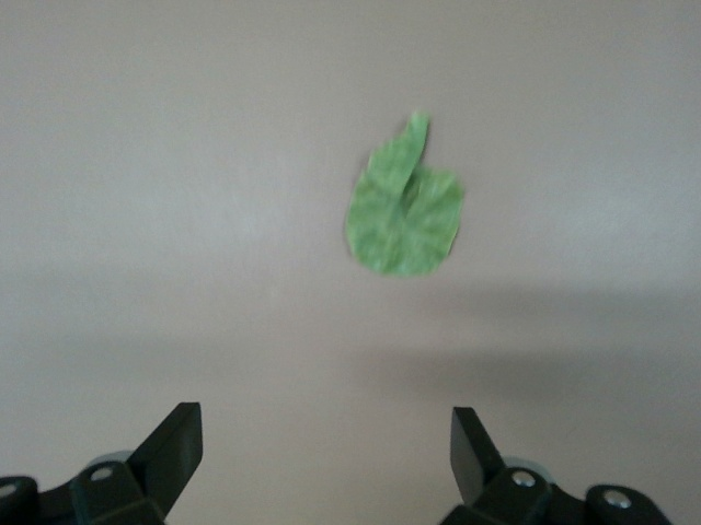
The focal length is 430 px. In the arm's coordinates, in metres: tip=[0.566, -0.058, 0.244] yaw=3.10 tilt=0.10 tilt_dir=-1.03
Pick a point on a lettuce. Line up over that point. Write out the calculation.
Lettuce: at (402, 209)
Spot straight below the gripper: (358, 330)
Offset right in the image ≈ 0.045 m
Offset up in the image ≈ 0.114 m
Image right, in the arm's axes = (cos(yaw), sin(yaw)) = (cos(3.10), sin(3.10)) = (-0.999, 0.042)
Image up, in the arm's axes = (-sin(yaw), cos(yaw)) = (-0.042, -0.999)
Move = offset right × image right + offset up × image up = 0.045 × (-0.999, 0.042) + 0.114 × (-0.042, -0.999) = (-0.050, -0.112) m
New position = tip + move = (0.566, -0.058) + (-0.050, -0.112) = (0.516, -0.170) m
Distance to move = √((-0.050)² + (-0.112)²) = 0.123 m
Lined up already (within 0.02 m)? 0.123 ≥ 0.02, so no
